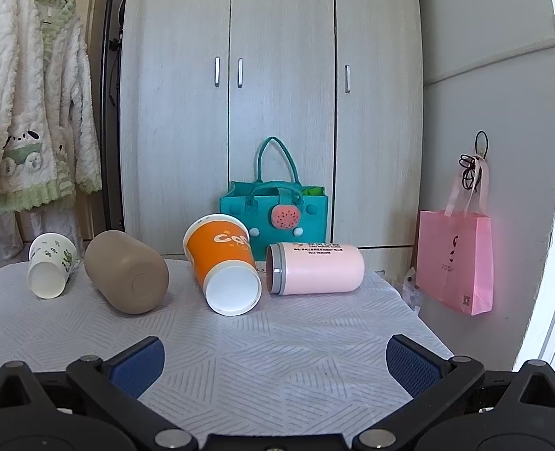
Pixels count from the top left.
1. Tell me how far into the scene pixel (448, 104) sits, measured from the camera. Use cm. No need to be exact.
104
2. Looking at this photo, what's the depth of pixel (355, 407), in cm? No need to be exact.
22
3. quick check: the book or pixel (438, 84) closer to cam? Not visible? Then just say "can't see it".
can't see it
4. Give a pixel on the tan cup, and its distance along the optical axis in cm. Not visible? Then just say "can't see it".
(126, 279), 32 cm
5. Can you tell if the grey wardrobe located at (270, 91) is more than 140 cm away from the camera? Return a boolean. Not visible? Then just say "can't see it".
false
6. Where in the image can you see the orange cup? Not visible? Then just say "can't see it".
(223, 263)
